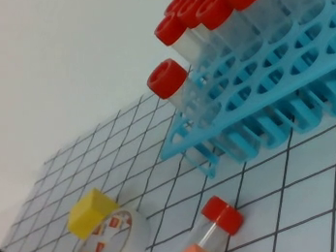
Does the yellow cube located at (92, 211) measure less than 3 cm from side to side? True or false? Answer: False
